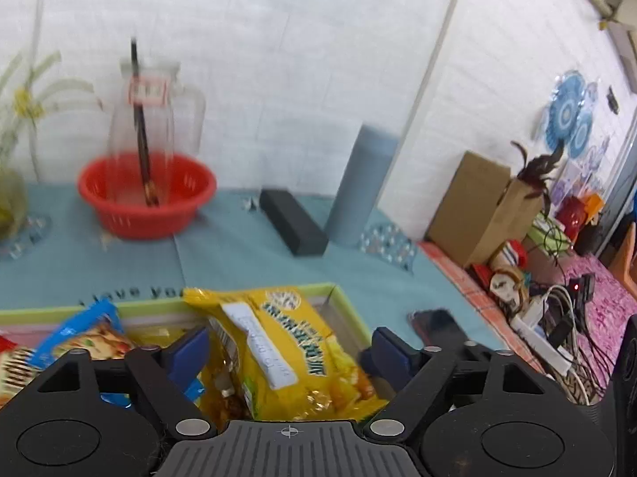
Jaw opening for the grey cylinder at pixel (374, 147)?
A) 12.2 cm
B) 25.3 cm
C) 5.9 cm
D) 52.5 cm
C) 5.9 cm

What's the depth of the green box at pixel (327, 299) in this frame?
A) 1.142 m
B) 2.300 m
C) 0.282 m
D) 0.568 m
C) 0.282 m

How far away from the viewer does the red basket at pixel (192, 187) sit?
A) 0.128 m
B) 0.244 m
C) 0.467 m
C) 0.467 m

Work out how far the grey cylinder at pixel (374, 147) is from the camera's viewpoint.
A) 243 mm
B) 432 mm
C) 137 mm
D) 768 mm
B) 432 mm

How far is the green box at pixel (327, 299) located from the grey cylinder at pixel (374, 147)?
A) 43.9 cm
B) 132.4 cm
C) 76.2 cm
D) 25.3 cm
D) 25.3 cm

